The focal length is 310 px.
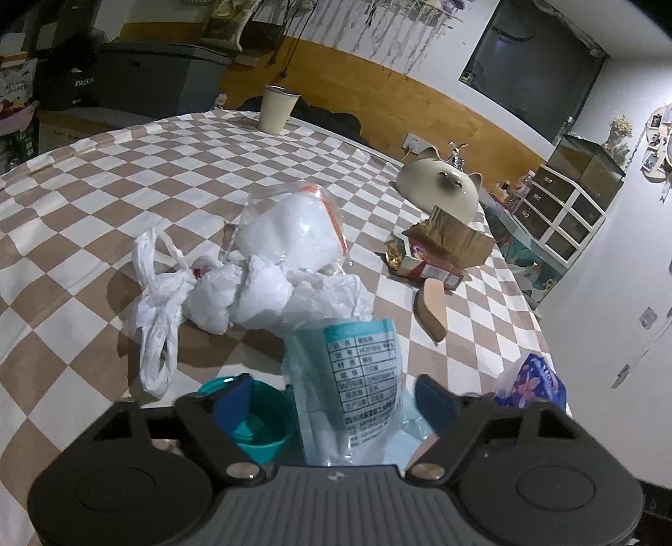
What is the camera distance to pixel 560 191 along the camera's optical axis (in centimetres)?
90.0

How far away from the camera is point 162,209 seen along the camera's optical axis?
0.259m

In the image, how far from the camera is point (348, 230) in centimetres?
37.0

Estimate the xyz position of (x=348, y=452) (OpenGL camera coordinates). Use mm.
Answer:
(6, -62, -124)

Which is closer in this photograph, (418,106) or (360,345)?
(360,345)

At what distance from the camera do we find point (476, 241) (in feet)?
1.216

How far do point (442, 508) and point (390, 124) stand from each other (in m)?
1.599

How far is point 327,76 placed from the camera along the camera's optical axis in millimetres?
1228

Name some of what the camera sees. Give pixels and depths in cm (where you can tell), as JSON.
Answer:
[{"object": "red wrapper", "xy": [420, 265], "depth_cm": 32.3}, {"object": "cat-shaped lamp", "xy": [441, 189], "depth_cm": 53.9}, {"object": "teal lid", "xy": [256, 424]}, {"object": "torn cardboard box", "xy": [450, 240], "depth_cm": 36.3}, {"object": "pale blue plastic packet", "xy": [361, 378], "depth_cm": 12.8}, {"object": "checkered table", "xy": [84, 177], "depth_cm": 24.7}]

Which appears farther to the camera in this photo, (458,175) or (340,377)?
(458,175)

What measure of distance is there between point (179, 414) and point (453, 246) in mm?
361

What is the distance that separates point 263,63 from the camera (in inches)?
47.55

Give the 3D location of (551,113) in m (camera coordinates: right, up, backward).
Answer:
(1.143, 1.023, -1.123)

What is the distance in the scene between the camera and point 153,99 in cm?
104.4

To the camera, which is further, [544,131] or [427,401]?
[544,131]

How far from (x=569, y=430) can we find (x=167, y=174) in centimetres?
41.1

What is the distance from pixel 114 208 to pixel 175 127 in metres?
0.334

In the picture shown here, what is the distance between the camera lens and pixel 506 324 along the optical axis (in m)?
0.359
